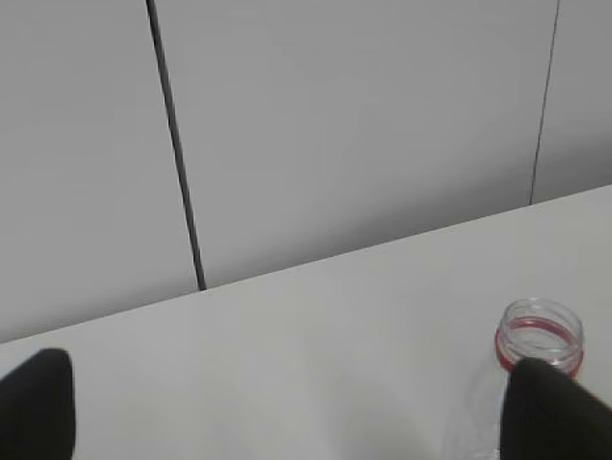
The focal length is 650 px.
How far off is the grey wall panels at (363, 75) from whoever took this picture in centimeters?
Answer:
57.7 centimetres
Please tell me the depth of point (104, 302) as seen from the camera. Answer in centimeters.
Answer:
60.2 centimetres
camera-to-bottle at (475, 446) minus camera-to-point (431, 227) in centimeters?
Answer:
-44.0 centimetres
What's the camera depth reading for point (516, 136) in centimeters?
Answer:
68.8 centimetres
